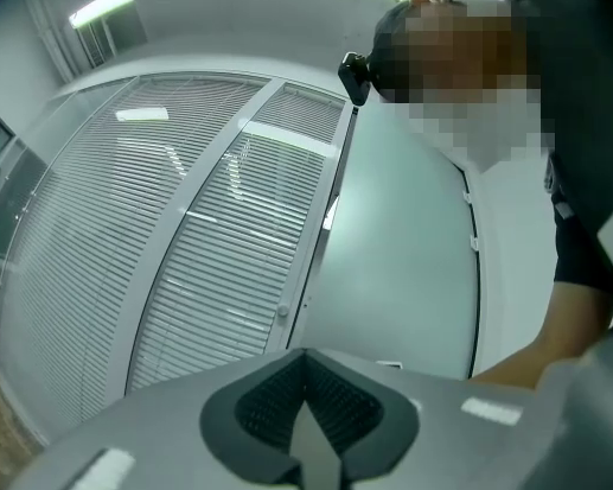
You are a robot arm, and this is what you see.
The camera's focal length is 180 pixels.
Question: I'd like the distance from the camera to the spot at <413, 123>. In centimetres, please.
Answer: 94.0

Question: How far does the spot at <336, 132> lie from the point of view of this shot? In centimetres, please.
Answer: 73.8

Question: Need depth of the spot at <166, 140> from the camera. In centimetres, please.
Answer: 57.1

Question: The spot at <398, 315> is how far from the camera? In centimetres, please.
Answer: 52.9

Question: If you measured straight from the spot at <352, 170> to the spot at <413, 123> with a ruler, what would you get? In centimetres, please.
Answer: 72.5

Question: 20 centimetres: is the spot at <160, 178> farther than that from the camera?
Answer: yes

